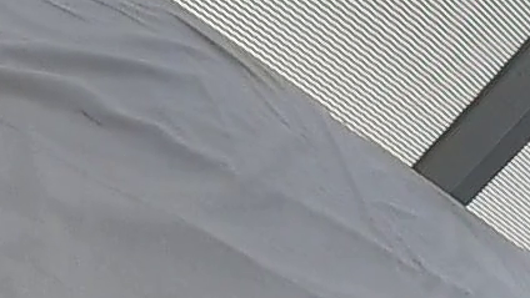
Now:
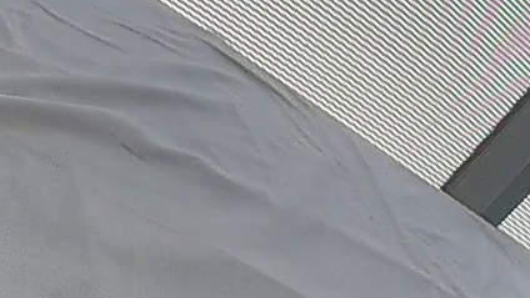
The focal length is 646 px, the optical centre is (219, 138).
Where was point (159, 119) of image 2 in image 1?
[121, 88]
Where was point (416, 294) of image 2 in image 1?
[376, 266]
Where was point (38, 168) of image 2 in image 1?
out of view
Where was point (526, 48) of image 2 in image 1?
[499, 28]
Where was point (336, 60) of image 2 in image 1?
[308, 37]
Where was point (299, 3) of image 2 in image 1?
out of view
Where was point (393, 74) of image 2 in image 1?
[364, 52]
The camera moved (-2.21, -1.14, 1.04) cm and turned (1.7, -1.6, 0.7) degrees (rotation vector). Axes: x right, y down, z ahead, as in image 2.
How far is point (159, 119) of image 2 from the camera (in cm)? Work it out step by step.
Same point in image 1: (121, 88)
Lens distortion: small
With the camera's turn undone = (121, 88) rotated by (-1.7, 1.6, -0.7) degrees = (139, 108)
Shift in x = 139 - 159 = -20 px
Pixels from centre = 139 - 219 = -80 px
Depth = (focal length * move right - pixels from centre * move ahead) / shift = (646 * (-2.21) - (-80) * 1.04) / (-20) = (-1427.66 - (-83.2)) / (-20) = -1344.46 / (-20) = 67.2 cm
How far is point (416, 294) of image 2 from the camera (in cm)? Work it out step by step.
Same point in image 1: (376, 266)
Lens distortion: too large to triangulate
Estimated depth: about 72.6 cm
